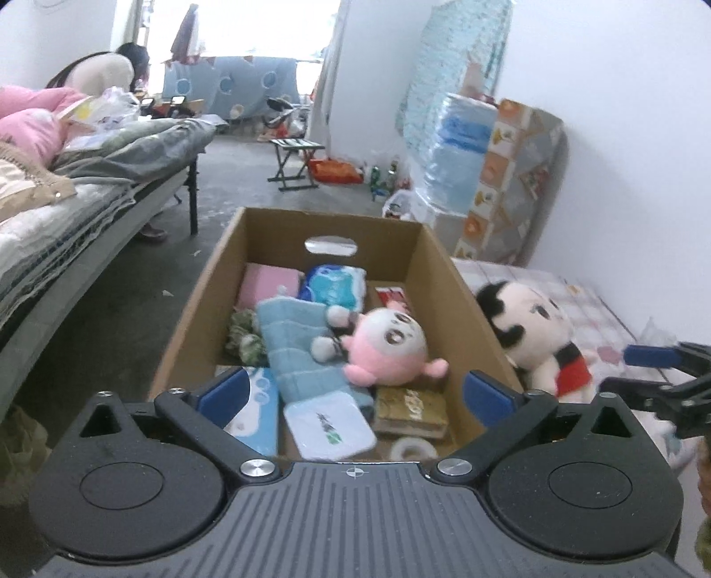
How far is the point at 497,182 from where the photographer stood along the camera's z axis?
2.701ft

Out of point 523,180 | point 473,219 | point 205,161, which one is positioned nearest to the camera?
point 523,180

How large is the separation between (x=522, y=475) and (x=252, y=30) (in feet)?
13.533

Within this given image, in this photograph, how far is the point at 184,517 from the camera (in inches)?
1.73

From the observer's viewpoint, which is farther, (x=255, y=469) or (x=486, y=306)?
(x=486, y=306)

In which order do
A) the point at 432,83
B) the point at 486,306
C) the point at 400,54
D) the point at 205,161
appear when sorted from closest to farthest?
1. the point at 486,306
2. the point at 432,83
3. the point at 400,54
4. the point at 205,161

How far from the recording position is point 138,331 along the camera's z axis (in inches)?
34.54

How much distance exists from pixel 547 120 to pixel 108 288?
1.516 m

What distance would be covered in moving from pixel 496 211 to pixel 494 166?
12.7 cm

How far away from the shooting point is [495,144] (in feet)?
2.617

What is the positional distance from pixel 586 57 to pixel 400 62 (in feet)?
5.930

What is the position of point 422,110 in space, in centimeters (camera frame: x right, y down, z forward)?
(41.7, -116.9, 186.1)

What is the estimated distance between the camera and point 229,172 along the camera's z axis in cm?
221.4

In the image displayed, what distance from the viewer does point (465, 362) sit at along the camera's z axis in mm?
329

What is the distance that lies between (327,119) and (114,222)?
2.039m

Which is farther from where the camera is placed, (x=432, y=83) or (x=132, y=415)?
(x=432, y=83)

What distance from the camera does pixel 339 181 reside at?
2.312 m

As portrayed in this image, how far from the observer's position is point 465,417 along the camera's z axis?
0.308 meters

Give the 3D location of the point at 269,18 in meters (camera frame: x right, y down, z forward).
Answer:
(-0.950, -3.023, 2.632)

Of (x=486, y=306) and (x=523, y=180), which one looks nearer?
(x=486, y=306)

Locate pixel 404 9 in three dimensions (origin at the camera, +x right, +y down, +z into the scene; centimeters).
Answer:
(35.1, -211.0, 177.7)

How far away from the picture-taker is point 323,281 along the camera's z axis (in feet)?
1.442

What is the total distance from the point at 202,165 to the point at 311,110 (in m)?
0.976
